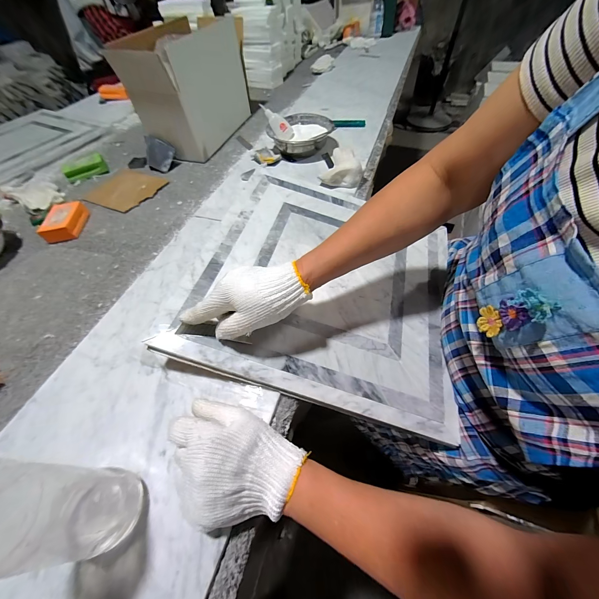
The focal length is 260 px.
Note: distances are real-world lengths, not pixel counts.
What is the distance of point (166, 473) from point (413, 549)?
240 mm

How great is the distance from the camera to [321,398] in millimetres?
312

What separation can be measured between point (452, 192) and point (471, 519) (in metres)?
0.303

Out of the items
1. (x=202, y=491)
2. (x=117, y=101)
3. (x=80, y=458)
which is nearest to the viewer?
(x=202, y=491)

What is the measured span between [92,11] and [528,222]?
197.3 cm

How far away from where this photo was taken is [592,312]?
149 mm

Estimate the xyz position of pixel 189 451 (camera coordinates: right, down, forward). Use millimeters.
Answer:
(-98, 135, 231)

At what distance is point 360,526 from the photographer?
8.24 inches

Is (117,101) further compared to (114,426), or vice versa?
(117,101)

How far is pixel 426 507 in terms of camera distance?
0.212m

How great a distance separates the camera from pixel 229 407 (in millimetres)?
277

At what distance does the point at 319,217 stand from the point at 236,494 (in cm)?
42.0

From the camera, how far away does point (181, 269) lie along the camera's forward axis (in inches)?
17.86

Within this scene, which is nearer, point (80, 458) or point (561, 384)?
point (561, 384)

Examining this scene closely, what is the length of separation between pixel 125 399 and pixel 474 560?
37.4cm

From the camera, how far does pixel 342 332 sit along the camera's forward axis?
36.1 centimetres

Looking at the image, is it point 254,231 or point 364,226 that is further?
point 254,231

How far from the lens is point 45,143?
813 millimetres

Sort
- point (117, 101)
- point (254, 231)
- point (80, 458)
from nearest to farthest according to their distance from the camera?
1. point (80, 458)
2. point (254, 231)
3. point (117, 101)

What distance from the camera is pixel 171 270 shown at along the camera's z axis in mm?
454

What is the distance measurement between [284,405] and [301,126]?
0.718 meters

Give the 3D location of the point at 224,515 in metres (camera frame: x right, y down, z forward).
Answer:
(-0.064, 0.185, 0.224)

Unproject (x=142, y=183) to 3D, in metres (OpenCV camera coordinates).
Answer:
(-0.395, -0.291, 0.654)
